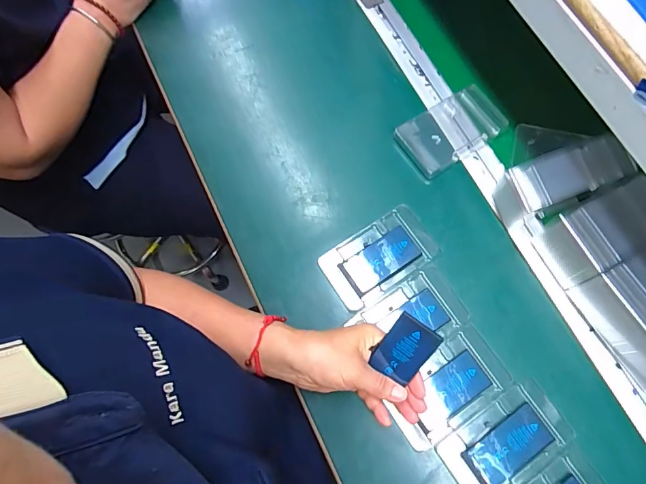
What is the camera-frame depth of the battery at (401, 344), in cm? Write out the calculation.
Edge pixels: (424, 324), (382, 374)
True size across the line of sight ≈ 6.0 cm
Size in the image = √((424 − 382)² + (374 − 324)²) = 65 px
Focal length ≈ 410 px
Depth = focal length × true size / size in the image = 410 × 6.0 / 65 = 37.8 cm
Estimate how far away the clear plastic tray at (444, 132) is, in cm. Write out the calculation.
Edge pixels: (408, 157), (492, 102)
True size across the line of sight ≈ 12.8 cm
Size in the image = √((492 − 408)² + (157 − 102)²) = 100 px
Depth = focal length × true size / size in the image = 410 × 12.8 / 100 = 52.5 cm
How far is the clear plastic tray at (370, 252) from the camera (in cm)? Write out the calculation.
Edge pixels: (333, 288), (424, 228)
True size across the line of sight ≈ 12.8 cm
Size in the image = √((424 − 333)² + (288 − 228)²) = 109 px
Depth = focal length × true size / size in the image = 410 × 12.8 / 109 = 48.1 cm
